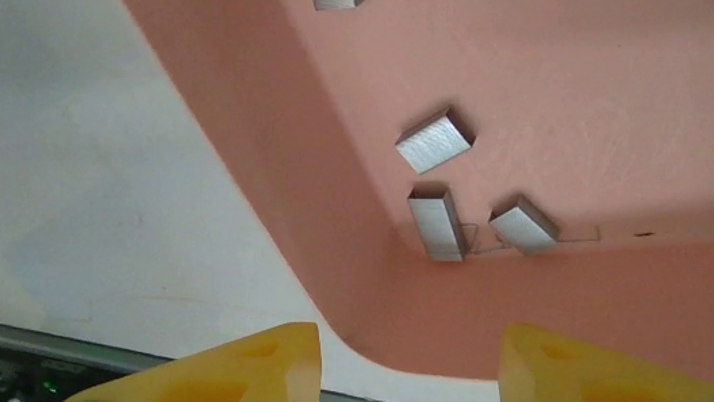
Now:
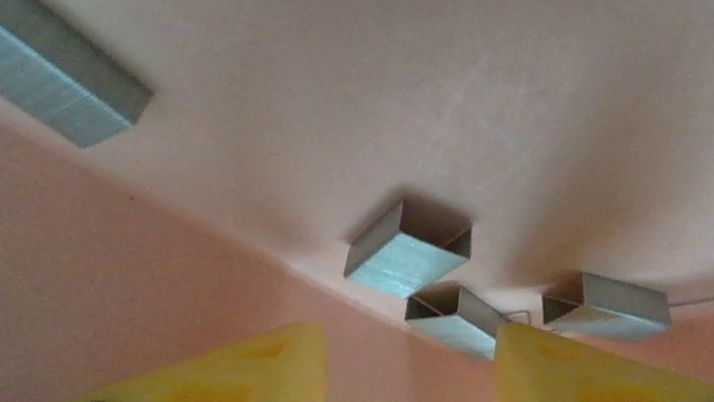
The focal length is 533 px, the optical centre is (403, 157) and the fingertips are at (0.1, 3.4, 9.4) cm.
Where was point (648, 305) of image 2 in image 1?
[548, 232]
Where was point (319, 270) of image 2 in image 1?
[377, 140]
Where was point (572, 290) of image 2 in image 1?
[510, 210]
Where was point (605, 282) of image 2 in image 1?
[530, 208]
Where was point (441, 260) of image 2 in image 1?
[455, 145]
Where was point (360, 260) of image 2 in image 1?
[409, 135]
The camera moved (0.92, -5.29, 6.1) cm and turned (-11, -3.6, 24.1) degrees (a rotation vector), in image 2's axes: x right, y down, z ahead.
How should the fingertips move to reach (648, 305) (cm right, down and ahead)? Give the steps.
Match in image 1: (548, 232)
Lens distortion: small
Corrected for the turn = (548, 232) rotated by (11, 3.6, -24.1) degrees = (581, 58)
Disparity in y = 58 - 305 = -247 px
Pixels from centre = 58 - 157 = -99 px
Depth = (focal length * move down - pixels from centre * move ahead) / disparity = (533 * (-5.29) - (-99) * 6.1) / (-247) = (-2819.57 - (-603.9)) / (-247) = -2215.67 / (-247) = 9.0 cm
Right of the camera = (x - centre x) * depth / focal length = (648 - 403) * 9.0 / 533 = 4.1 cm
Down from the camera = (y - centre y) * depth / focal length = (305 - 157) * 9.0 / 533 = 2.5 cm
Offset = (right, down, depth) - fingertips = (4.1, 2.5, 9.0) - (0.1, 3.4, 9.4) = (4.0, -0.9, -0.4) cm
If I closed now, would that point be between the fingertips? maybe
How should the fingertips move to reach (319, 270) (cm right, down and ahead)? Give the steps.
Match in image 1: (377, 140)
Lens distortion: small
Corrected for the turn = (377, 140) rotated by (11, 3.6, -24.1) degrees = (383, 44)
Disparity in y = 44 - 270 = -226 px
Pixels from centre = 44 - 157 = -113 px
Depth = (focal length * move down - pixels from centre * move ahead) / disparity = (533 * (-5.29) - (-113) * 6.1) / (-226) = (-2819.57 - (-689.3)) / (-226) = -2130.27 / (-226) = 9.4 cm
Right of the camera = (x - centre x) * depth / focal length = (319 - 403) * 9.4 / 533 = -1.5 cm
Down from the camera = (y - centre y) * depth / focal length = (270 - 157) * 9.4 / 533 = 2.0 cm
Offset = (right, down, depth) - fingertips = (-1.5, 2.0, 9.4) - (0.1, 3.4, 9.4) = (-1.6, -1.4, 0.0) cm
If I closed now, would that point be between the fingertips? maybe
